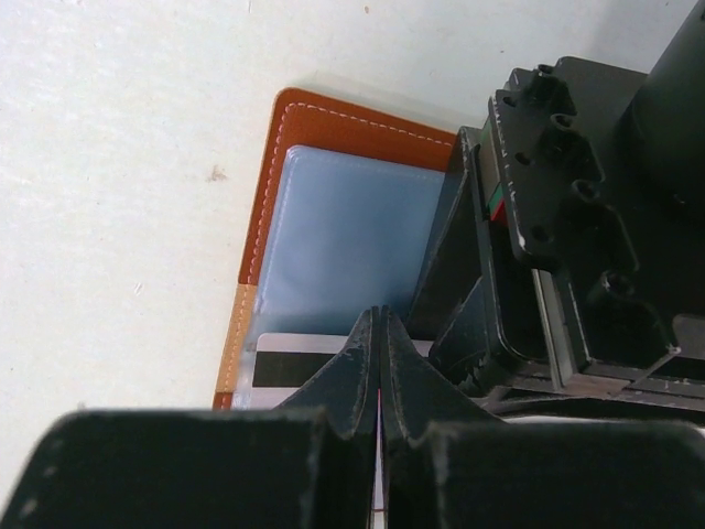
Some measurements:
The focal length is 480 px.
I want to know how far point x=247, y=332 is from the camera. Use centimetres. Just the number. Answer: 15.4
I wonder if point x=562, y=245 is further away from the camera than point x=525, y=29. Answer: nope
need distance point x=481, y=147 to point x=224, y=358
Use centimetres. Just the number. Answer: 10.5
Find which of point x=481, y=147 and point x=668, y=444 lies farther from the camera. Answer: point x=481, y=147
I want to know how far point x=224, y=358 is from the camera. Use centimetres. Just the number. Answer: 15.9
